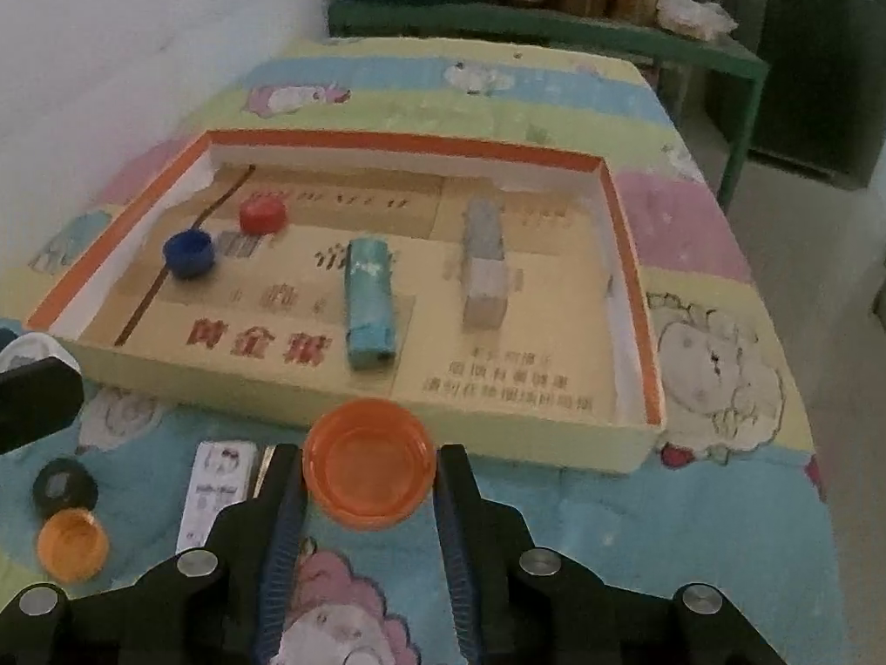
What would you say the width of the orange cap at (371, 457) is?
Approximately 2.9 cm.
From where this photo was taken, how far away is the orange cap at (371, 457)?
Somewhere near 12.0 cm.
